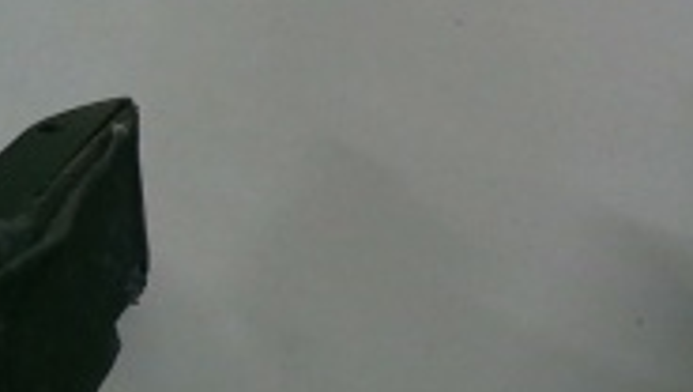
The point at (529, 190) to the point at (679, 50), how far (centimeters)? ~3.6 centimeters.
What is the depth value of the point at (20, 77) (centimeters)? ~13.9 centimeters.
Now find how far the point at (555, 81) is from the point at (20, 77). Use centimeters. ~8.9 centimeters.
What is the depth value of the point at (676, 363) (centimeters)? ~11.3 centimeters.
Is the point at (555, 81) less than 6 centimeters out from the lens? No.
